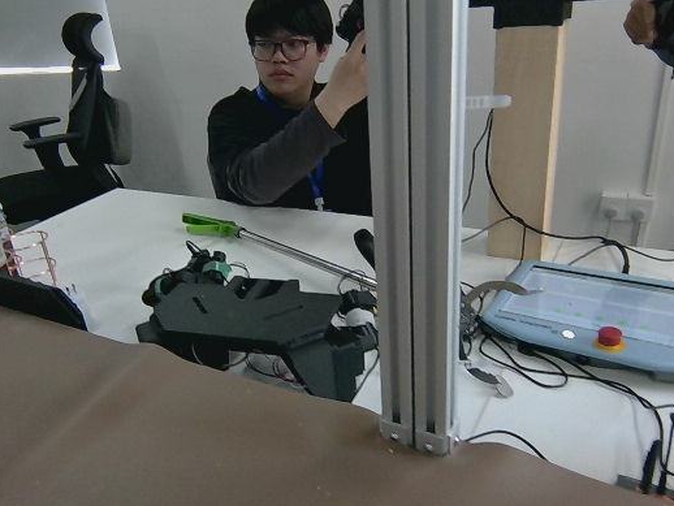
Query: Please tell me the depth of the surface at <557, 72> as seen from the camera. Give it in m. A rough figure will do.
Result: ~0.96 m
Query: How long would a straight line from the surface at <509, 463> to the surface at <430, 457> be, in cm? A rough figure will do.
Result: ~7 cm
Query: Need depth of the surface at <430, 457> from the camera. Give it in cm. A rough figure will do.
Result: ~54 cm
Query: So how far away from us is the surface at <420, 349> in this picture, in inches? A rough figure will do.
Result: ~20 in
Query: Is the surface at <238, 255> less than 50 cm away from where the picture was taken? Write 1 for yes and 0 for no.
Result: 0
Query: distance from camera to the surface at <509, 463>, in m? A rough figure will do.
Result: ~0.53 m
